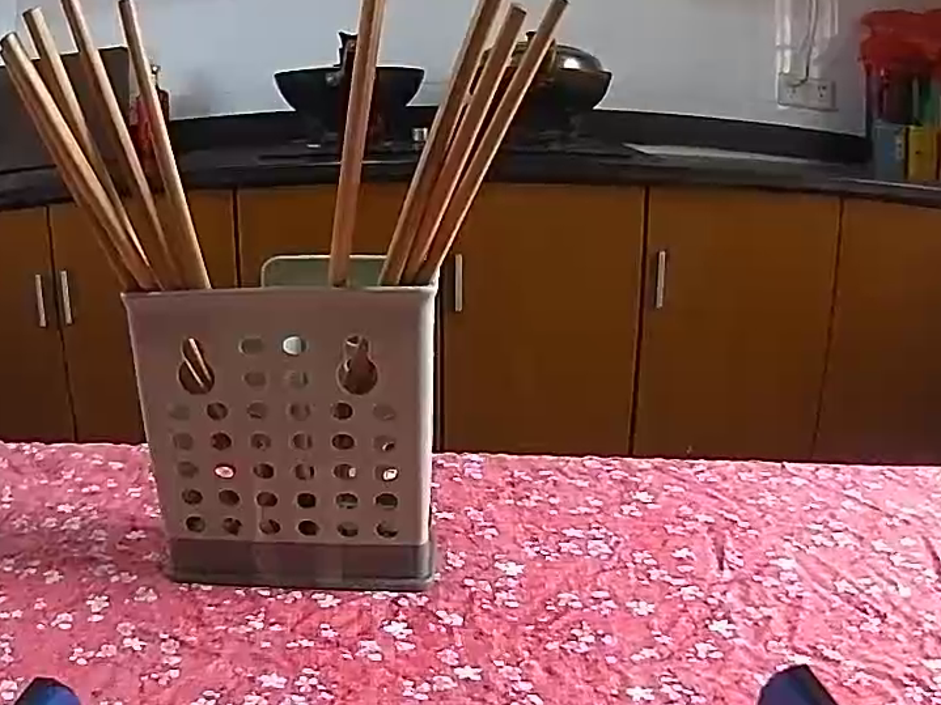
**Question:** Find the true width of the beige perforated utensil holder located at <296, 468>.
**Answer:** 0.126 m

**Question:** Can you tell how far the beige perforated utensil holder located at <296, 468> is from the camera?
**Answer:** 0.349 m

